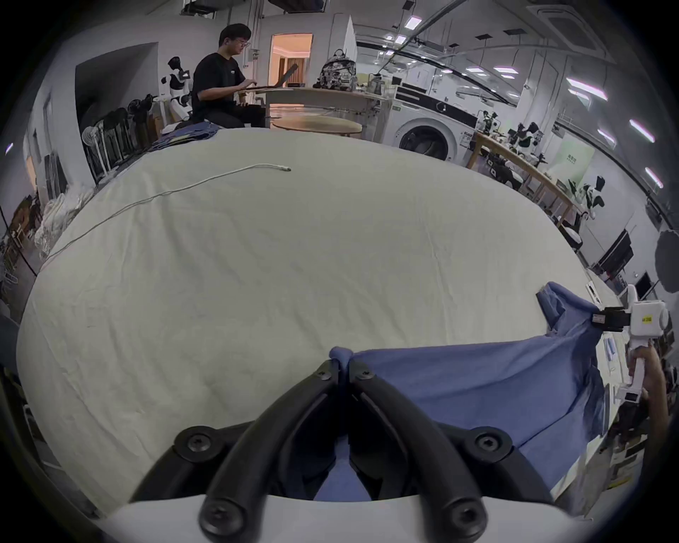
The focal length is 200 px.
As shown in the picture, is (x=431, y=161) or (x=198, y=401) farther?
(x=431, y=161)

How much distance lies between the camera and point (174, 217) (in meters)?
0.267

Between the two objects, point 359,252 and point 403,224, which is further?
point 403,224

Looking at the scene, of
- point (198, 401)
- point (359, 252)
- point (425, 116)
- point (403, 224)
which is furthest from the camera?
point (425, 116)

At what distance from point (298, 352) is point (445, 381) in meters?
0.144

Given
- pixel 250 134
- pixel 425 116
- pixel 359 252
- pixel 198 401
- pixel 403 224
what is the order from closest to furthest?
pixel 198 401 → pixel 359 252 → pixel 403 224 → pixel 250 134 → pixel 425 116

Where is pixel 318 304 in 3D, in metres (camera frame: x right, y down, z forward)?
(-0.024, 0.037, 0.228)

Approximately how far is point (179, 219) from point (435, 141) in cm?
147.4

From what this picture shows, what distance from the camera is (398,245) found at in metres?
0.309

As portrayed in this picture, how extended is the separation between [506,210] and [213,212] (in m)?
0.855

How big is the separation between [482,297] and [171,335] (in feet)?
1.417

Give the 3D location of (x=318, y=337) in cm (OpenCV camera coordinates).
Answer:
(-2.2, 6.9, 20.4)

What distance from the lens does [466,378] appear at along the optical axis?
0.487ft

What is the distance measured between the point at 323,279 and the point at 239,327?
11.4 centimetres

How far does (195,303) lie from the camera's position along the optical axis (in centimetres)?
19.5

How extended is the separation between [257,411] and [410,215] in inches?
15.30

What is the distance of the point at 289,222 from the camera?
30.1 cm

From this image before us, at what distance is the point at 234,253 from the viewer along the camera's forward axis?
248mm

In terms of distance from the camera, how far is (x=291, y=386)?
0.556 feet

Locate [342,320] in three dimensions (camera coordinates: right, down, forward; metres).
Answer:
(0.004, 0.054, 0.221)

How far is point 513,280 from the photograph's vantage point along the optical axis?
0.311 m

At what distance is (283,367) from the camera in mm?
179

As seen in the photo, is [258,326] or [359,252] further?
[359,252]
